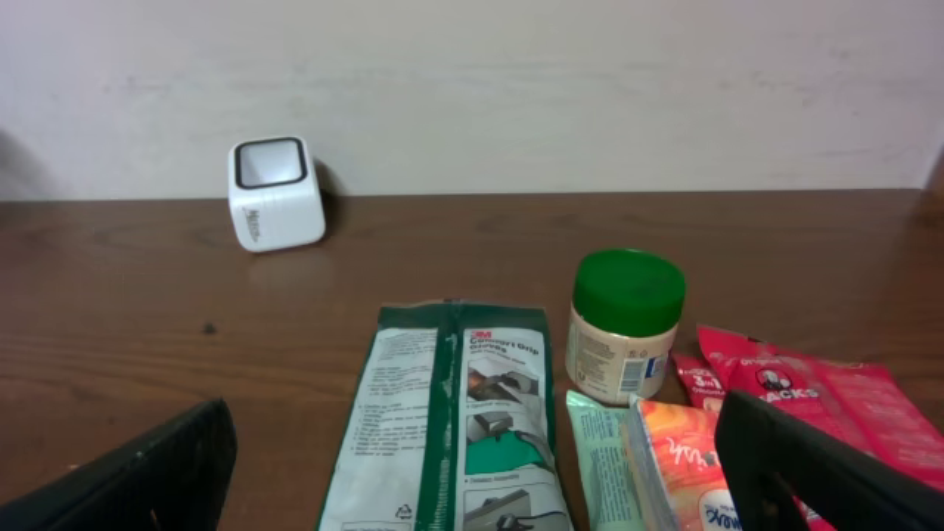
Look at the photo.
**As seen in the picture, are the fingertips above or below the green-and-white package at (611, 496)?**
Above

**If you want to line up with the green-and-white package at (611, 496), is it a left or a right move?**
Right

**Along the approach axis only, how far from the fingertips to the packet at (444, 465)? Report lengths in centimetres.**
Approximately 12.0 centimetres

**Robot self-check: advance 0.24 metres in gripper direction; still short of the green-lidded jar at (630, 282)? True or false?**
False

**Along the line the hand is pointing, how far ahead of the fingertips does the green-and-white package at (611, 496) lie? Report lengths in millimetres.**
Approximately 95 millimetres

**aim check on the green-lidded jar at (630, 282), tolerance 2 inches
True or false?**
False

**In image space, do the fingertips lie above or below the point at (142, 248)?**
Below

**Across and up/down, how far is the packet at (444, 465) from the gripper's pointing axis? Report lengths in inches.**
0.5 inches left; 5.4 inches down

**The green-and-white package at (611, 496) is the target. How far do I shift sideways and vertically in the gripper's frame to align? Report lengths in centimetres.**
7.0 centimetres right; 13.1 centimetres down

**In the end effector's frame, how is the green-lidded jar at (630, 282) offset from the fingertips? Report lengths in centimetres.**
9.7 centimetres right; 5.9 centimetres down; 18.7 centimetres forward

